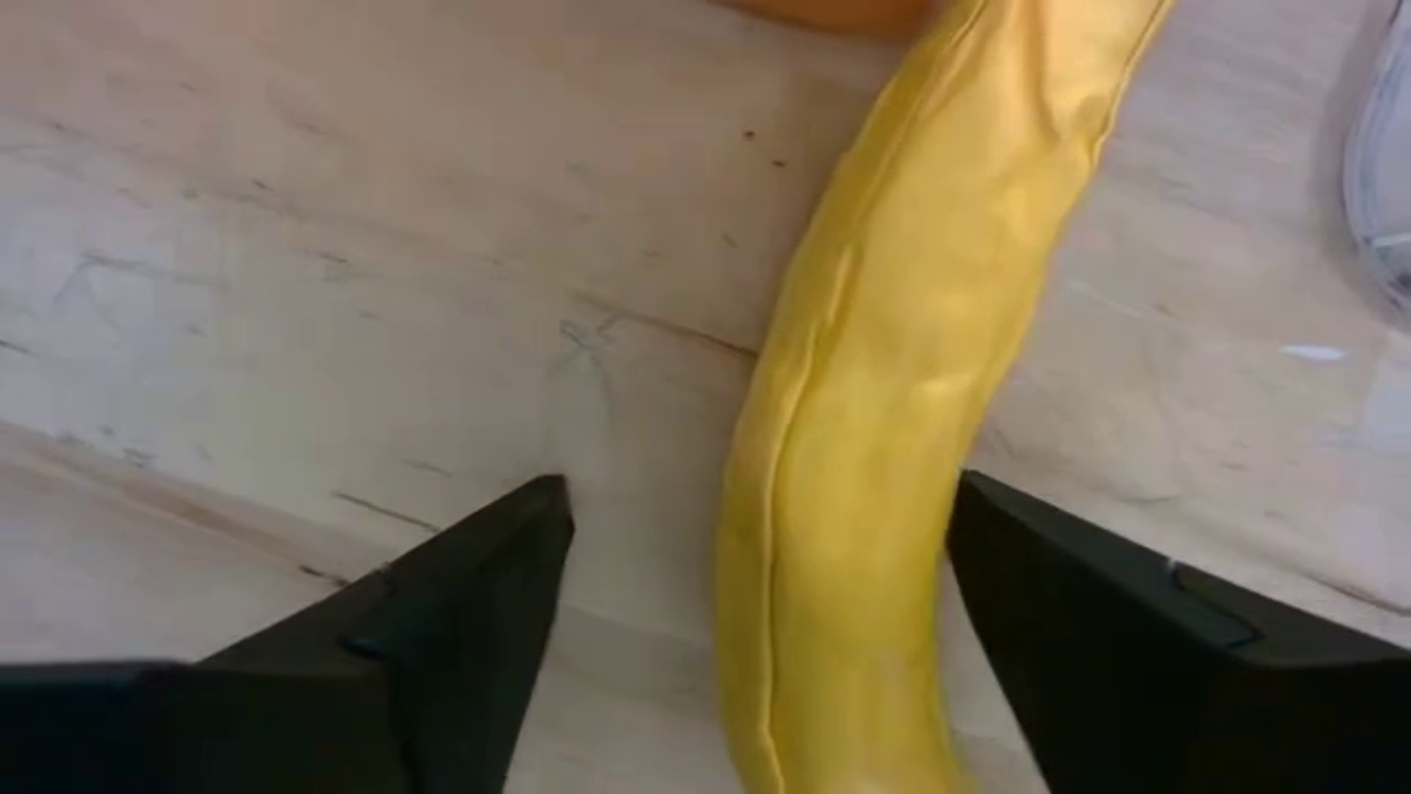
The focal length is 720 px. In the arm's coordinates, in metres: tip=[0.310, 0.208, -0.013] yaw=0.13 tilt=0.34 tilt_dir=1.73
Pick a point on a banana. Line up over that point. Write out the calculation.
Banana: pixel (882, 420)
Going straight down, the gripper lands at: (771, 514)
Offset right in the image ~ 0.011 m
Offset up in the image ~ 0.016 m
Image right, in the arm's axes = (cos(yaw), sin(yaw)) = (cos(0.13), sin(0.13)) = (0.992, 0.130)
Image up, in the arm's axes = (-sin(yaw), cos(yaw)) = (-0.130, 0.992)
Move = offset right * image right + offset up * image up = 0.011 * (0.992, 0.130) + 0.016 * (-0.130, 0.992) = (0.009, 0.017) m
Target = tip + move = (0.310, 0.208) + (0.009, 0.017) = (0.319, 0.225) m
Distance to move = sqrt(0.009**2 + 0.017**2) = 0.019 m
Lined up before the move (within 0.02 m)? 0.019 < 0.02, so yes
